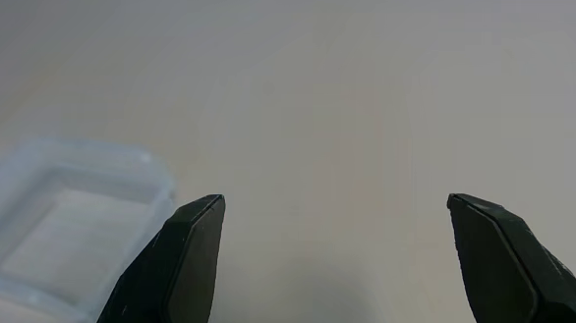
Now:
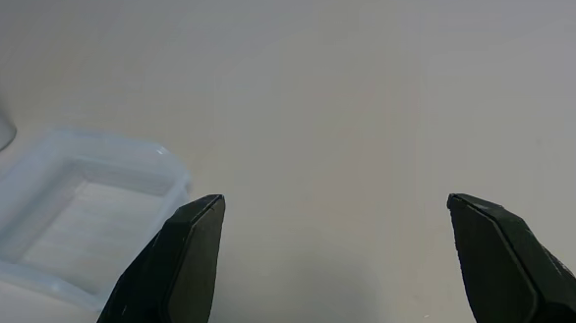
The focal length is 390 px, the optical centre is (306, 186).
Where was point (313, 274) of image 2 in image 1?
[305, 279]
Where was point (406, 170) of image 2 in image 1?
[397, 172]
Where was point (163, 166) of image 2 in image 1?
[149, 172]
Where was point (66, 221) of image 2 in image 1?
[46, 230]
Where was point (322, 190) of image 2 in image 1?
[313, 194]
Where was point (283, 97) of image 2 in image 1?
[271, 102]
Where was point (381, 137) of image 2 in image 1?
[371, 140]
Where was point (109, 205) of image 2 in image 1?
[92, 213]
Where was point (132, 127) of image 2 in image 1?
[116, 133]
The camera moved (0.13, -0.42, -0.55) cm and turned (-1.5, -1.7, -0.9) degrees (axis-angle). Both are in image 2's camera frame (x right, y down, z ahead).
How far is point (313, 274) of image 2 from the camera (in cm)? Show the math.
Match in image 1: (305, 279)
Lens distortion: small
With the camera's turn undone = (305, 279) rotated by (1.5, 1.7, 0.9) degrees = (315, 268)
Parallax in y = 268 - 274 = -6 px, too small to triangulate
Depth: about 22.2 cm
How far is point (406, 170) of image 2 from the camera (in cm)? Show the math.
Match in image 1: (397, 172)
Lens distortion: small
With the camera's turn undone = (397, 172) rotated by (1.5, 1.7, 0.9) degrees = (410, 163)
Parallax in y = 163 - 170 = -7 px, too small to triangulate
Depth: about 26.7 cm
